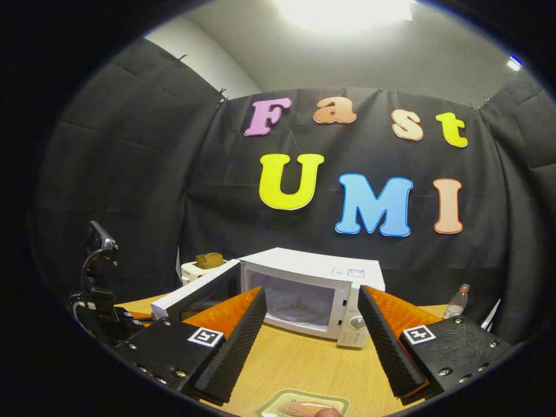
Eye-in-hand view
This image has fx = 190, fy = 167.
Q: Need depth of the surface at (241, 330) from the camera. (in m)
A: 0.086
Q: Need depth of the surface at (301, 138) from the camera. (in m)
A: 0.905
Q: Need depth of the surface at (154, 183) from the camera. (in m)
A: 1.017
